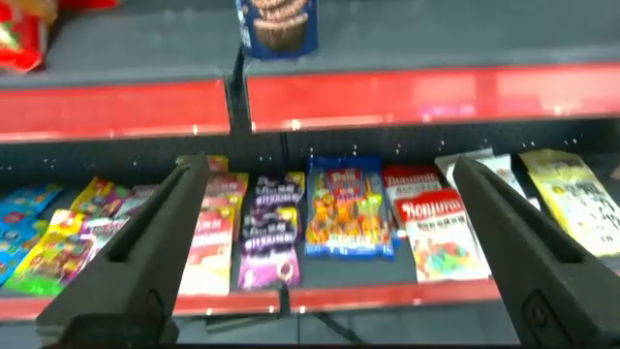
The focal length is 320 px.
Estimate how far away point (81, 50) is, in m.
0.284
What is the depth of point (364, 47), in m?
0.257
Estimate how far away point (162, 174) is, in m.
0.728
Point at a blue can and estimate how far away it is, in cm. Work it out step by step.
Pixel: (278, 22)
Endpoints: (240, 29), (317, 29)
Apparent size = 317 - 240 = 77 px
Actual size ~ 5.9 cm
Distance from the camera = focal length * actual size / apparent size = 320 * 5.9 / 77 = 24.5 cm
